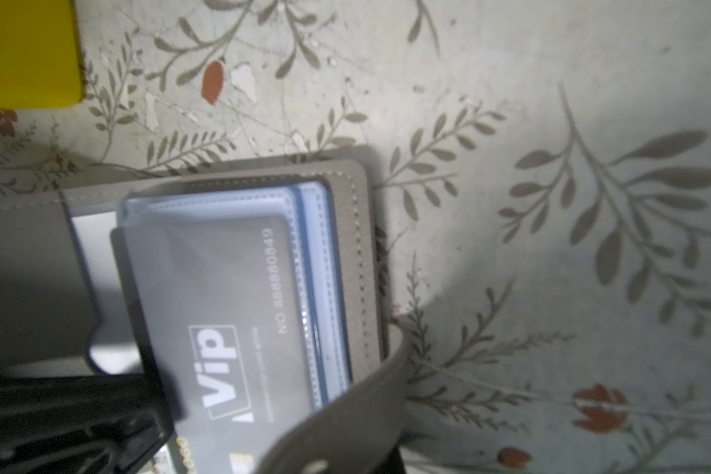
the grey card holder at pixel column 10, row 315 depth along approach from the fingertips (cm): 2
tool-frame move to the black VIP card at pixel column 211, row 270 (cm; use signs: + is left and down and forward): 4, -4, 2
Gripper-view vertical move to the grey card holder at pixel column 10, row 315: up
